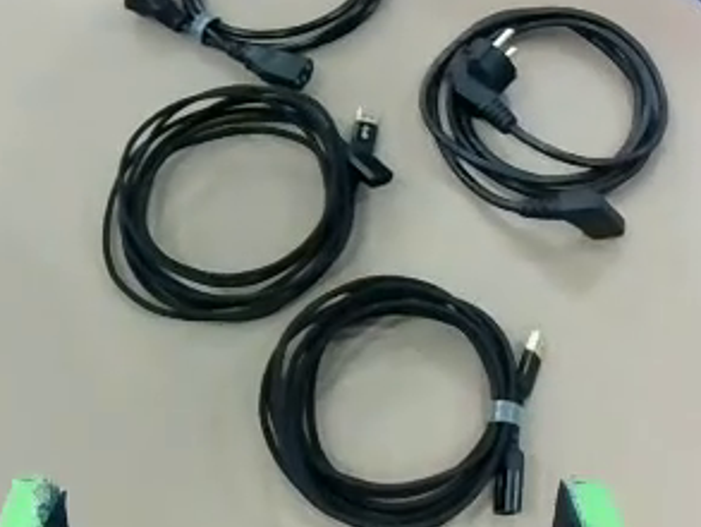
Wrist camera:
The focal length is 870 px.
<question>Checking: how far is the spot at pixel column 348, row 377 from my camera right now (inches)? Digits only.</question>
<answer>18.3</answer>
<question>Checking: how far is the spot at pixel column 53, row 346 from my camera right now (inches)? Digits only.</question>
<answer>19.2</answer>
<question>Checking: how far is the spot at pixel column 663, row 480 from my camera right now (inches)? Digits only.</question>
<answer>16.7</answer>
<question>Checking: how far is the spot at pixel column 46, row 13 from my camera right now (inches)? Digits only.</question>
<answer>24.5</answer>
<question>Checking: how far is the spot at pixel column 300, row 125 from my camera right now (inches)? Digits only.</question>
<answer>21.1</answer>
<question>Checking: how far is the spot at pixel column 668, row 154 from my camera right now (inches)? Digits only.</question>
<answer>20.3</answer>
